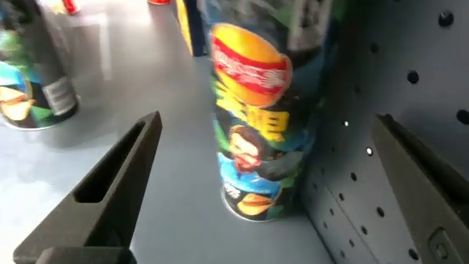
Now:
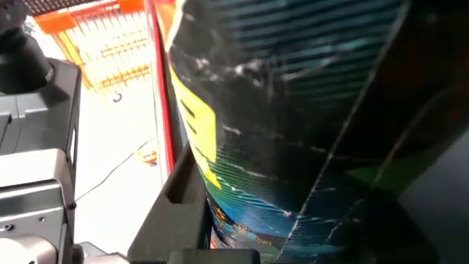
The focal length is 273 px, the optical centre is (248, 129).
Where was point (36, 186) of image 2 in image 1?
out of view
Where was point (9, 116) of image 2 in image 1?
out of view
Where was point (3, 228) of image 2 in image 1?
out of view
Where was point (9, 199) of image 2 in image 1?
out of view
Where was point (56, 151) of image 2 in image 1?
out of view
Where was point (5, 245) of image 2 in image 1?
out of view
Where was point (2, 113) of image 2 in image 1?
out of view
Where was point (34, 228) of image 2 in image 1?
out of view
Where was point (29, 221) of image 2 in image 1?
out of view
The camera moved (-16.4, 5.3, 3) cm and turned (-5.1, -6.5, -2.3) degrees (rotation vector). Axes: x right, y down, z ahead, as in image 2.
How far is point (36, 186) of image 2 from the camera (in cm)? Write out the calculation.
Match in image 1: out of view, so can't triangulate
Depth: about 33.8 cm
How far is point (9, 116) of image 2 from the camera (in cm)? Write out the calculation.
Match in image 1: out of view, so can't triangulate
Depth: about 38.8 cm
